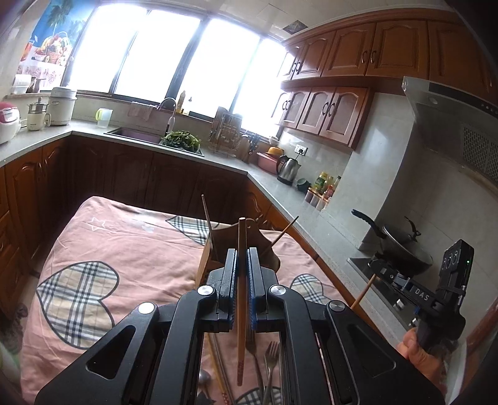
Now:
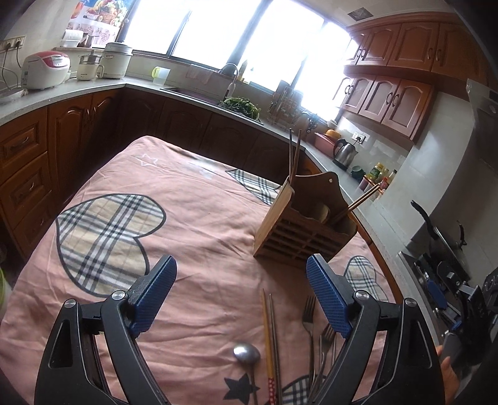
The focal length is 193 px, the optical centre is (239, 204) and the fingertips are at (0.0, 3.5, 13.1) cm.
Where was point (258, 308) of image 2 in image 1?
[203, 341]
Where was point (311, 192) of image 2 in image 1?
[232, 240]
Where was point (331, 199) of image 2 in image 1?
[252, 241]
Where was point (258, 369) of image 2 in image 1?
[211, 387]
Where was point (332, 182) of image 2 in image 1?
[250, 228]
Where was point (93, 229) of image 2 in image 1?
[67, 298]
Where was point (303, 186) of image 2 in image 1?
[224, 236]
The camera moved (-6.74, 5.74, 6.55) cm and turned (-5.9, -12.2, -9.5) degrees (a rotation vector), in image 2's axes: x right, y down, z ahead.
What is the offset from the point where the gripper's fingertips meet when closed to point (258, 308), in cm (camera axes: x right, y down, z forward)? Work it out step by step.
Match in image 1: (203, 341)
Lens distortion: too large to triangulate
Depth ≈ 25.2 cm
Right of the camera ≈ 2.7 cm
Down from the camera ≈ 15.3 cm
From the fingertips = (right, down, depth) - fingertips = (2.7, 15.3, 25.2) - (0.0, 3.5, 13.1) = (2.7, 11.8, 12.1) cm
Would the fingertips close on that exact spot? no
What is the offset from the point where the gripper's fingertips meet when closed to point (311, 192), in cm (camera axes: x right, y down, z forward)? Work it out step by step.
Match in image 1: (232, 240)
Lens distortion: too large to triangulate
Depth ≈ 32.8 cm
Right of the camera ≈ 12.9 cm
Down from the camera ≈ -2.2 cm
From the fingertips = (right, down, depth) - fingertips = (12.9, -2.2, 32.8) - (0.0, 3.5, 13.1) = (12.9, -5.7, 19.7) cm
Would the fingertips close on that exact spot? no
